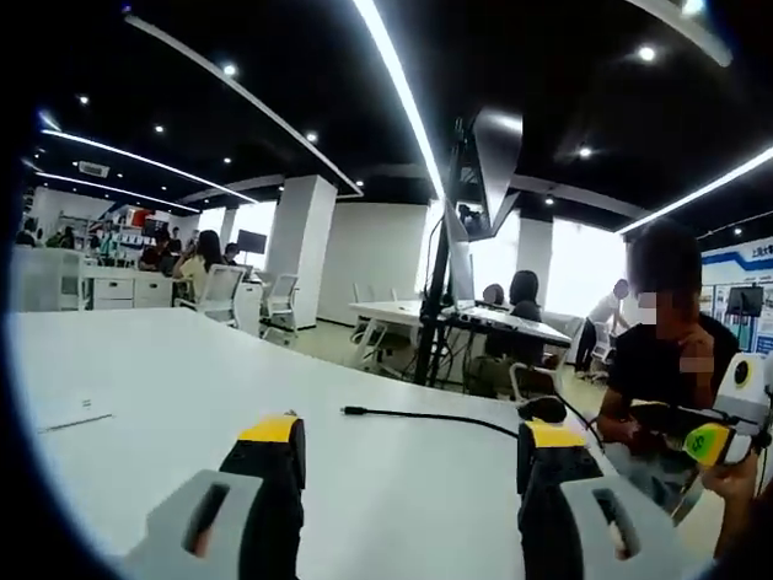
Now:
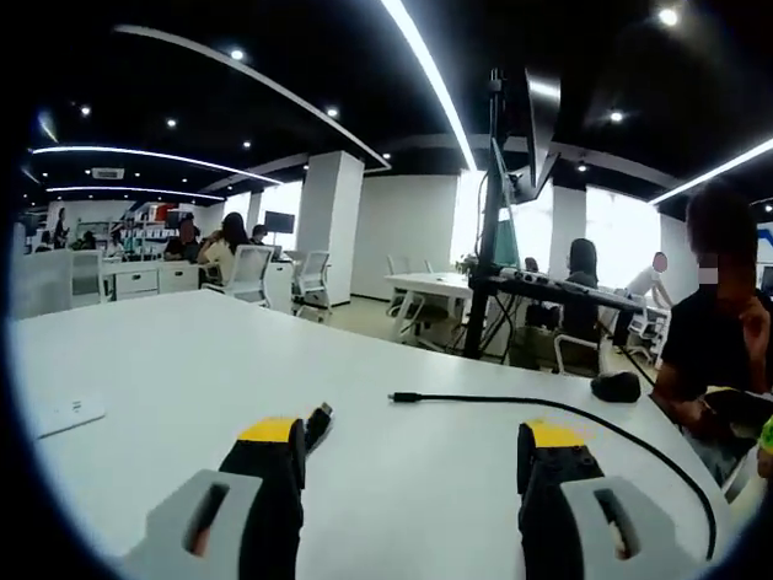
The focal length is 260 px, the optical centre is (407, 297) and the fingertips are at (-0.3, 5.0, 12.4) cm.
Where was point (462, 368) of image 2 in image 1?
[418, 392]
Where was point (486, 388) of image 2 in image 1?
[437, 408]
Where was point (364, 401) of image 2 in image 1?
[327, 413]
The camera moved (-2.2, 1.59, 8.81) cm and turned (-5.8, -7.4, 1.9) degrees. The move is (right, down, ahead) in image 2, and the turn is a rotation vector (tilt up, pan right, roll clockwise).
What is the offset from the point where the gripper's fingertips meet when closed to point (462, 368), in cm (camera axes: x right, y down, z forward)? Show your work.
Same point in image 1: (418, 392)
Lens distortion: too large to triangulate
Depth by eye ~ 37.4 cm
Right of the camera ~ 8.3 cm
Down from the camera ~ 10.5 cm
From the fingertips = (right, down, depth) - fingertips = (8.3, 10.5, 37.4) - (-0.3, 5.0, 12.4) = (8.6, 5.5, 25.0) cm
Would the fingertips close on that exact spot? no
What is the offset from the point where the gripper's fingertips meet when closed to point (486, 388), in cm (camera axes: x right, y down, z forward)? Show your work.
Same point in image 1: (437, 408)
Lens distortion: too large to triangulate
Depth by eye ~ 31.0 cm
Right of the camera ~ 10.2 cm
Down from the camera ~ 11.7 cm
From the fingertips = (right, down, depth) - fingertips = (10.2, 11.7, 31.0) - (-0.3, 5.0, 12.4) = (10.5, 6.7, 18.6) cm
Would the fingertips close on that exact spot? no
